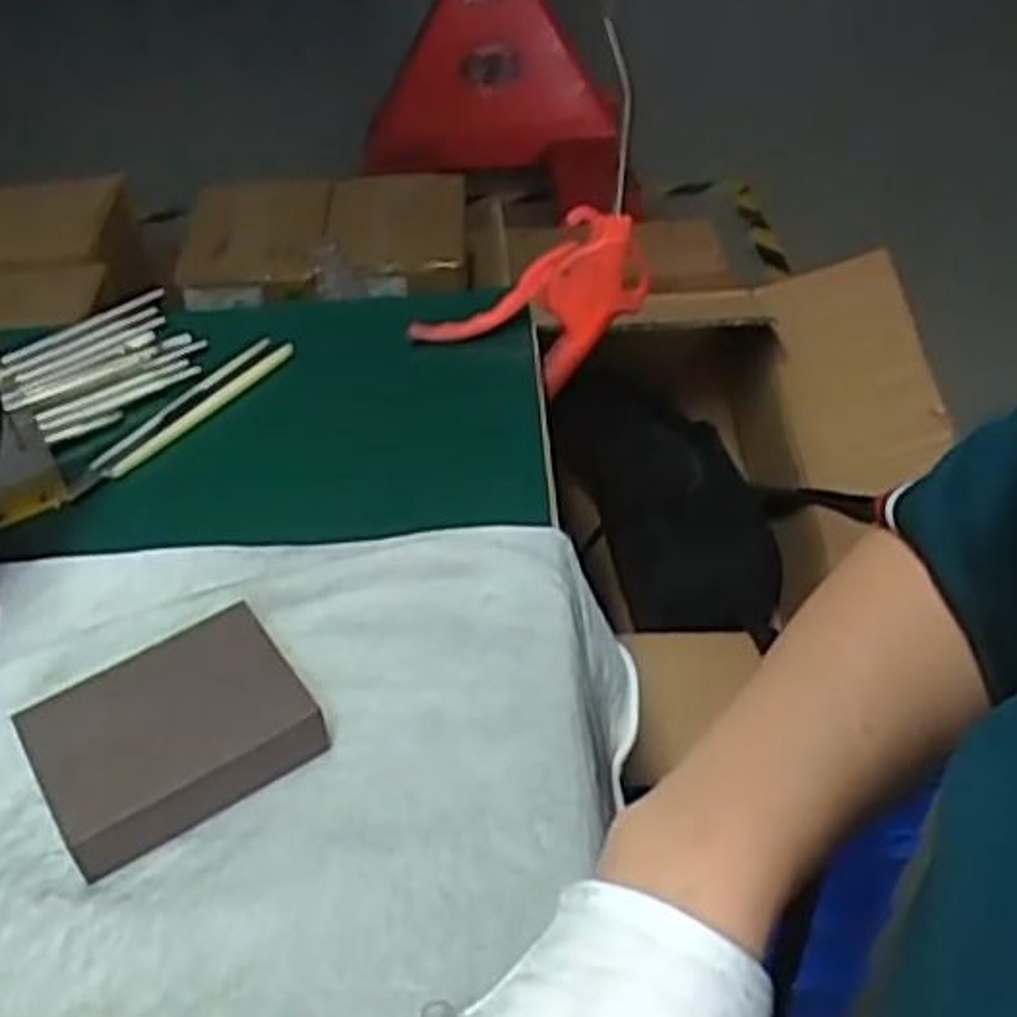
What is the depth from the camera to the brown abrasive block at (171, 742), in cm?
42.0
